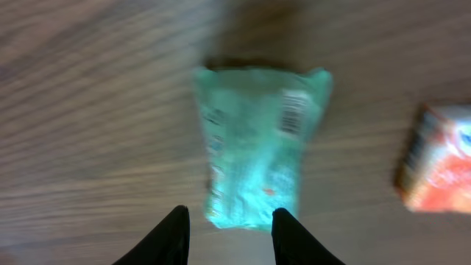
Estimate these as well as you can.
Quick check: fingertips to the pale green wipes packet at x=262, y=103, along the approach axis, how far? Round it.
About 6 cm along the axis.

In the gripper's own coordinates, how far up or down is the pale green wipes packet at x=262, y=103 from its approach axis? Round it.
The gripper should go 3 cm up.

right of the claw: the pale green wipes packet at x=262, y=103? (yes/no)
Yes

